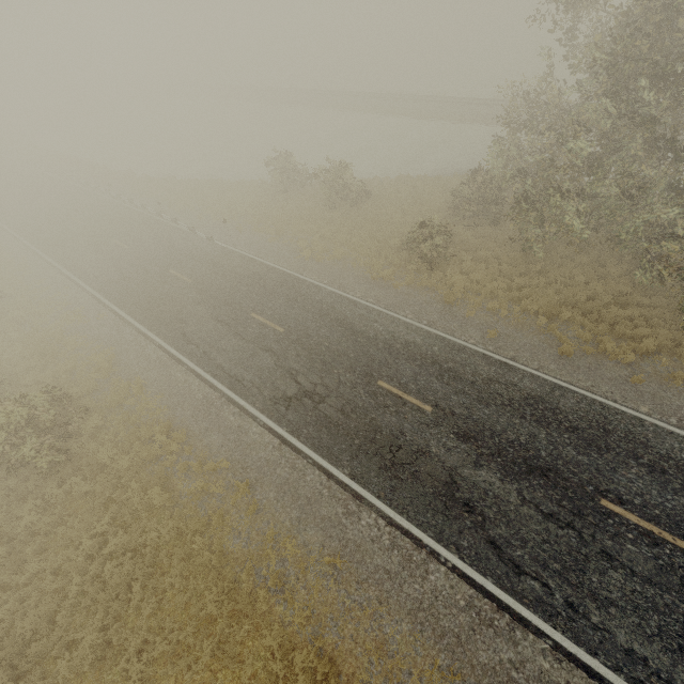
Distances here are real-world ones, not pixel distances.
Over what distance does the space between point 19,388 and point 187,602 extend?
1277cm

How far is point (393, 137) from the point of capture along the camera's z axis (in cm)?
3412

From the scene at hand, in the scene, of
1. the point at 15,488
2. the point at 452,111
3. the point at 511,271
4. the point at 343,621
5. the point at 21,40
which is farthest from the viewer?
the point at 21,40

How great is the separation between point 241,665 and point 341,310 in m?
12.5

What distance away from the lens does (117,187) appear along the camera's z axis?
104 feet

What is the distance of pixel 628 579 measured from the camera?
8.27 metres

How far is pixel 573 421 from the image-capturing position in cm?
1118

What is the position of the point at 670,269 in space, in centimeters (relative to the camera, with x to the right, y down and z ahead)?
(1149, -252, 1195)

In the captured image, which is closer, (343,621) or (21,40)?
(343,621)

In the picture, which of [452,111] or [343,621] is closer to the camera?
[343,621]

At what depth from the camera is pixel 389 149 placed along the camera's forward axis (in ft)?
105

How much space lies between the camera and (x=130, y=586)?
9.73 m

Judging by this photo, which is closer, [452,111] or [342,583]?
[342,583]

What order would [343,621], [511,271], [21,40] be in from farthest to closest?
[21,40]
[511,271]
[343,621]

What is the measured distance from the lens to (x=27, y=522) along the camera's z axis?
11008 mm

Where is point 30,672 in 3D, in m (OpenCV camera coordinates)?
(-7.92, 8.41, 8.70)

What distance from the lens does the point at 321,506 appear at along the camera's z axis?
10484 millimetres

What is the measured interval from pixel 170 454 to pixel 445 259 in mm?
15796

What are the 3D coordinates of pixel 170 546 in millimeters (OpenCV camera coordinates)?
(-5192, 6195, 10352)
